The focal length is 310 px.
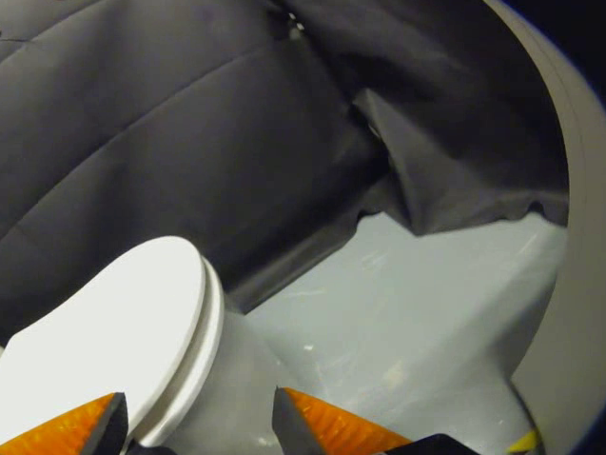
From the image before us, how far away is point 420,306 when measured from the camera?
0.637 meters

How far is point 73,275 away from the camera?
0.586 metres

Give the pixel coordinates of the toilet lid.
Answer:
(115, 337)

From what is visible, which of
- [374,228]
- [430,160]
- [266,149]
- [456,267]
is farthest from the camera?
[374,228]

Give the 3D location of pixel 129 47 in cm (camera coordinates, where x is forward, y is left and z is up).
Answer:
(51.2, 32.6, 48.9)

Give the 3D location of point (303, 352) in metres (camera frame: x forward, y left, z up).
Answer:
(0.656, -0.014, -0.318)

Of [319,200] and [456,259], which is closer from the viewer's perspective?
[456,259]

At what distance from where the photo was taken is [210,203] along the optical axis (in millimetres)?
727

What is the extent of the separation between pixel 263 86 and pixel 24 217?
674 mm

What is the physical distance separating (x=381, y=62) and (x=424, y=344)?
0.726m

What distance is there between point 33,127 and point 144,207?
344 millimetres

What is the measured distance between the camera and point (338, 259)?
878 millimetres

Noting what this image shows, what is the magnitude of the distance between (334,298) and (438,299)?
0.861 ft

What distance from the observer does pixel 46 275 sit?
21.45 inches

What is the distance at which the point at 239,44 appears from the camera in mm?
637

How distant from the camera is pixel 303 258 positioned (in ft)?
2.904

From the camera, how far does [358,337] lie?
2.071 feet

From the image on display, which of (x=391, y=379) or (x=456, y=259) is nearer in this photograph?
(x=391, y=379)
